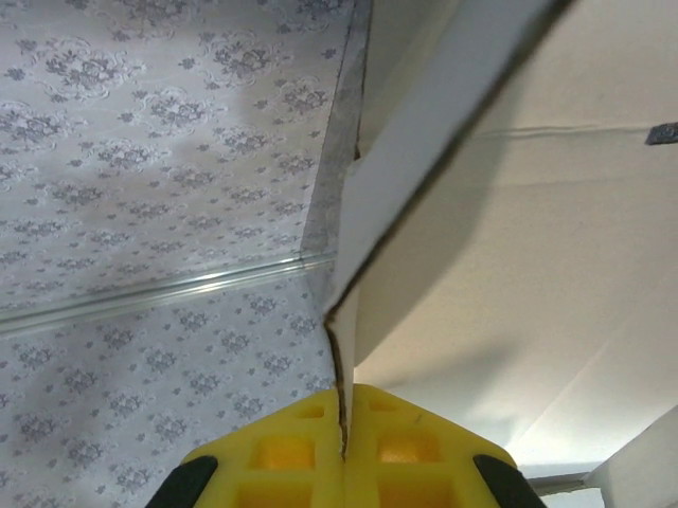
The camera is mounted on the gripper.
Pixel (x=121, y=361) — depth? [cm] 71.3 centimetres
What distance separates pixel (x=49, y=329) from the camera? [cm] 71.2 centimetres
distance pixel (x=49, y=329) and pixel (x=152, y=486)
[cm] 32.1 centimetres
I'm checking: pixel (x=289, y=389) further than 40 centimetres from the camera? Yes
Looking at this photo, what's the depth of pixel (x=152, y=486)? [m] 0.671 metres
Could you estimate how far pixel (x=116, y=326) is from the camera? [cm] 73.3 centimetres
